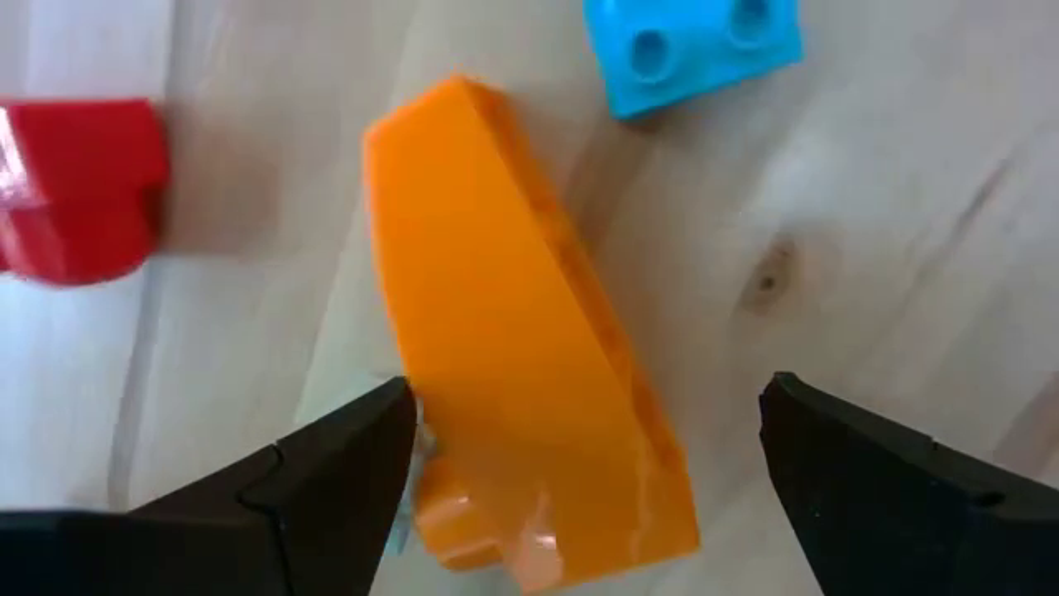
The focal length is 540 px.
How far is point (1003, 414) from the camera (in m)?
0.114
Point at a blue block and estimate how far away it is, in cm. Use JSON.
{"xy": [695, 48], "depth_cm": 8.6}
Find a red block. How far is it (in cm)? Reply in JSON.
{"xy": [75, 182], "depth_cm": 10.6}
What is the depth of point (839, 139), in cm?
10.4
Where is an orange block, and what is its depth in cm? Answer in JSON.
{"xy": [522, 413], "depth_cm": 9.5}
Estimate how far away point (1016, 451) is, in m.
0.115
